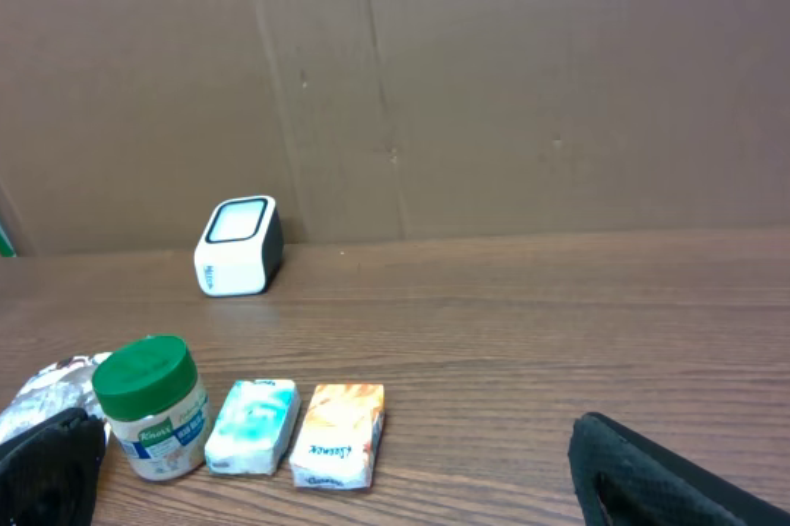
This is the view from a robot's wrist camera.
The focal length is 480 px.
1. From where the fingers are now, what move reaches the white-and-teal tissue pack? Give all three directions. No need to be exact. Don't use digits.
seven centimetres to the left, eighteen centimetres down, seventeen centimetres forward
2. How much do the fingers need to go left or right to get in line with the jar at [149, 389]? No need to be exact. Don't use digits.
thirteen centimetres to the left
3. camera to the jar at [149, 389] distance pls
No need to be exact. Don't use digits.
thirty-one centimetres
